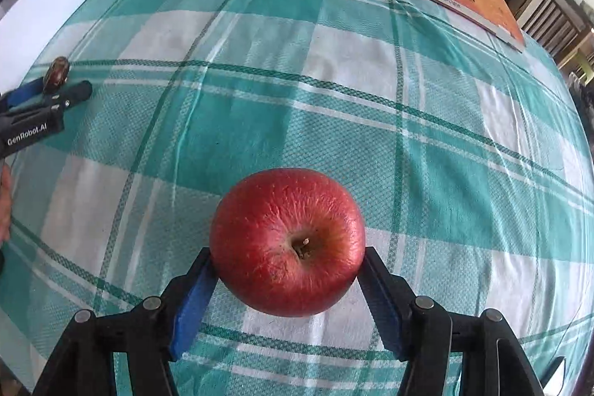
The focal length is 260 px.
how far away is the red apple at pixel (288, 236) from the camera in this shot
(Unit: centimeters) Its depth is about 9.1 centimeters.
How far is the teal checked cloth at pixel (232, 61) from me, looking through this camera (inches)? Close to 7.2 inches.
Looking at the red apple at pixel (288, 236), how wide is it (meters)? Best guess: 0.062 meters.
